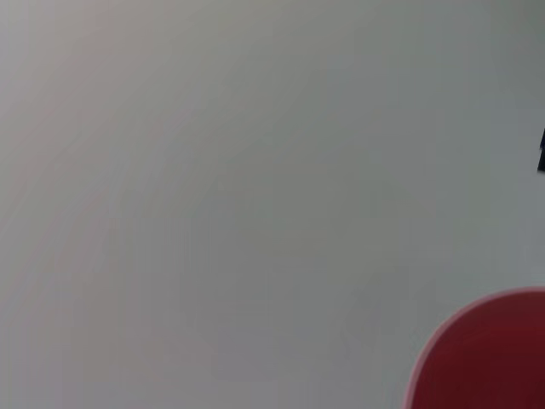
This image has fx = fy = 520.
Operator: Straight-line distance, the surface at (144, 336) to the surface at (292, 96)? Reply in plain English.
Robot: I'd say 0.247 m.
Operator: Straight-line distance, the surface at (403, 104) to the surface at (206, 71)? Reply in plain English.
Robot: I'd say 0.185 m.
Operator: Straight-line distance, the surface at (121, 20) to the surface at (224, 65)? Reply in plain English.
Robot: I'd say 0.102 m.
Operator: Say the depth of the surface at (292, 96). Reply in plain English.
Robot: It's roughly 0.473 m from the lens.
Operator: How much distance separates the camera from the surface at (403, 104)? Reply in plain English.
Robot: The camera is 0.490 m from the surface at (403, 104).
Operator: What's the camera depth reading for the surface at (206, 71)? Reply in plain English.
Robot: Maybe 0.470 m.
